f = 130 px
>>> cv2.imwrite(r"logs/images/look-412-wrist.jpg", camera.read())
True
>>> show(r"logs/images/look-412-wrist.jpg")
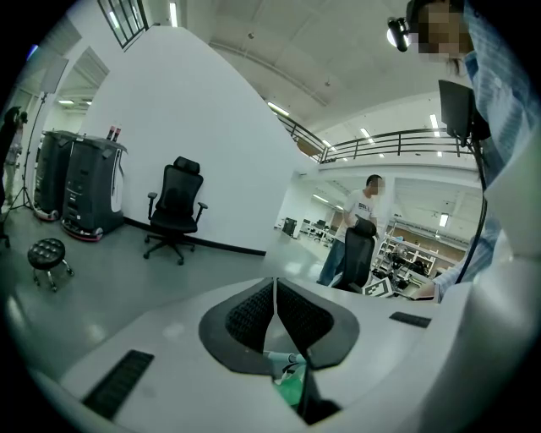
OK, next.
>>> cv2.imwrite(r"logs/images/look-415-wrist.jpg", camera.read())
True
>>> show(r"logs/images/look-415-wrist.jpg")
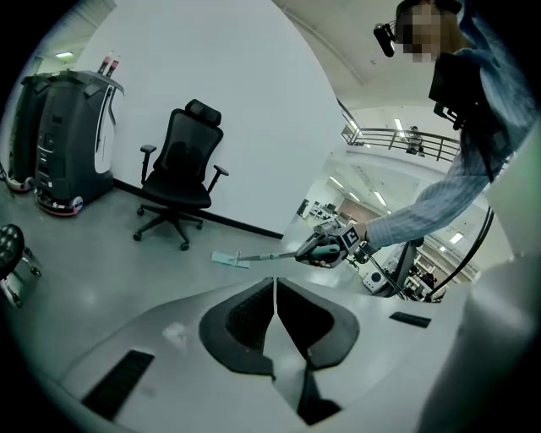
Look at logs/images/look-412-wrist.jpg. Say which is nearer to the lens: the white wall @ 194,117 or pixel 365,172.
The closer one is the white wall @ 194,117.
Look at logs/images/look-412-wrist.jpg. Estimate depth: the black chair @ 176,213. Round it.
It's about 1.4 metres away.
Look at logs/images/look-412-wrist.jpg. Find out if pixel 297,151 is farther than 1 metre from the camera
Yes
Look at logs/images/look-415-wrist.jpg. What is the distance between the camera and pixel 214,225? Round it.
Somewhere near 1.5 metres.
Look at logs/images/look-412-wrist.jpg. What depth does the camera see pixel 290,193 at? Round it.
Somewhere near 4.9 metres.
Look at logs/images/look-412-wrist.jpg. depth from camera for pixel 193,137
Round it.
I'd say 1.4 metres.
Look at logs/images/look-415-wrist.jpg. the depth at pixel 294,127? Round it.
Approximately 1.3 metres.
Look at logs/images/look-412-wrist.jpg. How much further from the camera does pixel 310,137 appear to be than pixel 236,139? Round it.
I'd say 2.3 metres.
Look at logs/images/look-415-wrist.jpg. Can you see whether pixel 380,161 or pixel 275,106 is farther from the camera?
That would be pixel 380,161.
